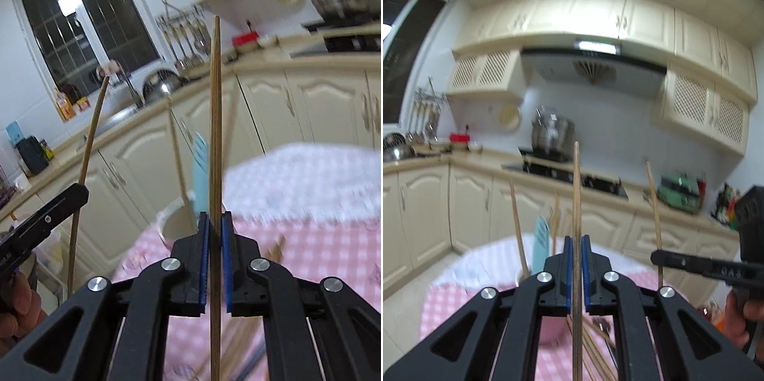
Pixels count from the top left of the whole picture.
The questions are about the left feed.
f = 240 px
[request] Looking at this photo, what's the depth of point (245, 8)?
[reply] About 141.5 centimetres
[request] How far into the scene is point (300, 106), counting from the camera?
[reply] About 91.8 centimetres
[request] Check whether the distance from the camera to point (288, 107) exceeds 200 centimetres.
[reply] No
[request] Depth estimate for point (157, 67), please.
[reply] About 162.1 centimetres
